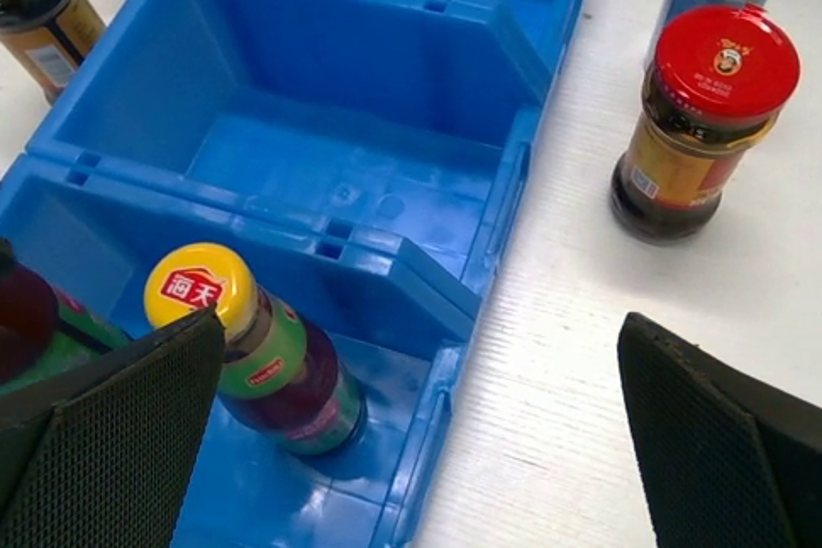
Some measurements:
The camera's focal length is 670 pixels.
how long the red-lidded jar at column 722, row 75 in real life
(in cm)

14 cm

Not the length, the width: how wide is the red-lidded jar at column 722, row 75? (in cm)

6 cm

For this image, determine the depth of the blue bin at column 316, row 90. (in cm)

46 cm

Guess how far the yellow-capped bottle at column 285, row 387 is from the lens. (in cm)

26 cm

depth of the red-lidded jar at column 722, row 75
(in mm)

301 mm

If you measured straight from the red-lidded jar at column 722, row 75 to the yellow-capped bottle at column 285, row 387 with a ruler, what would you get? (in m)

0.23 m

